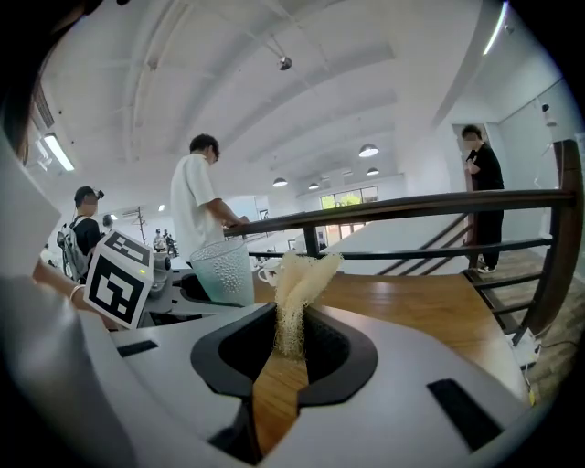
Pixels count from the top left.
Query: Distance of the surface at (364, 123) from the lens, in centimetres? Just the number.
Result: 287.5
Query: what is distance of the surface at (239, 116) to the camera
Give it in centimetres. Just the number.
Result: 239.8
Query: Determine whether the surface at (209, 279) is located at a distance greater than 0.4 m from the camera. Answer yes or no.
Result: No
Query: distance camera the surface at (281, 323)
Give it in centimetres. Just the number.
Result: 9.1
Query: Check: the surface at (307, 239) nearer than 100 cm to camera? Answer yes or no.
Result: Yes
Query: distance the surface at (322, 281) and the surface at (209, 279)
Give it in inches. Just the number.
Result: 5.1
